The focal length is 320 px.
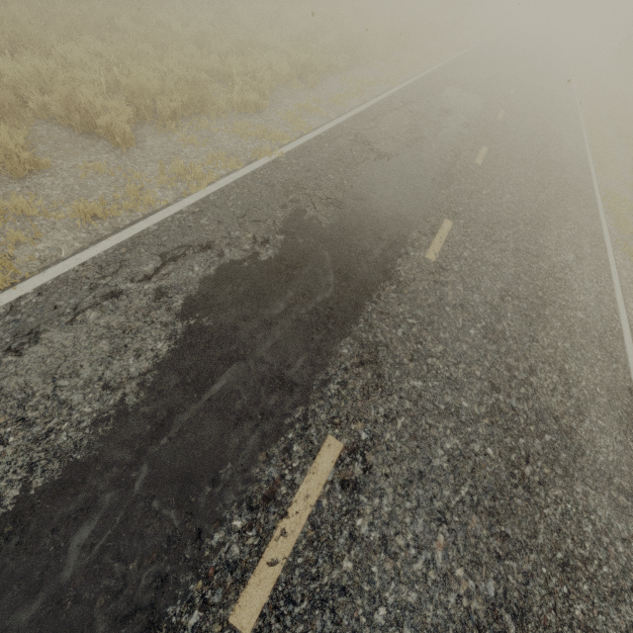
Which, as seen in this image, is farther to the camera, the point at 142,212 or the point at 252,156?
the point at 252,156

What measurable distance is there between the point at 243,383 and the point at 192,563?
57.2 inches

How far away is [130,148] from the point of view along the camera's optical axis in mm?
5605

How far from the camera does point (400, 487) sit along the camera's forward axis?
297 cm

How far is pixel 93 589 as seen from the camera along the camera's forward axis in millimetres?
2105

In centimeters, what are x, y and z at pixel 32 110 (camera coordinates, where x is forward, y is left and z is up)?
(556, 500, 362)

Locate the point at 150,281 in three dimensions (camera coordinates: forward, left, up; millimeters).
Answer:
(3766, 1971, 418)

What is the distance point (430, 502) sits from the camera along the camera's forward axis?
2951 mm

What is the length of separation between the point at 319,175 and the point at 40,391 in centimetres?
541

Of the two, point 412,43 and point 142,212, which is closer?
point 142,212

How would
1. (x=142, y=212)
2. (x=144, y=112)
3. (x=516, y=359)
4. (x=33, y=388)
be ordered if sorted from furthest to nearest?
(x=144, y=112)
(x=142, y=212)
(x=516, y=359)
(x=33, y=388)

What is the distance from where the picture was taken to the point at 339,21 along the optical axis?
15289 mm

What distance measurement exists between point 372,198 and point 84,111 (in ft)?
17.1

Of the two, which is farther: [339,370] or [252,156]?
[252,156]

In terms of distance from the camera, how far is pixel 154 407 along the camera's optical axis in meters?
2.89

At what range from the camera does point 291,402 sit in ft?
10.5

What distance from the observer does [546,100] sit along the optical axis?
15820 mm

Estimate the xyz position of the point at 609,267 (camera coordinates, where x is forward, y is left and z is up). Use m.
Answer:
(6.88, -6.38, 1.06)

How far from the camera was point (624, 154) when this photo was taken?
14023 mm

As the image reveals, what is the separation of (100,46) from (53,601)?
10524mm

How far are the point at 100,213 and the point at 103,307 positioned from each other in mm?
1802

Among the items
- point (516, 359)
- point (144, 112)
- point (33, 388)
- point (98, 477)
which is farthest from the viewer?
point (144, 112)

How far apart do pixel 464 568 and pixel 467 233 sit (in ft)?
17.3
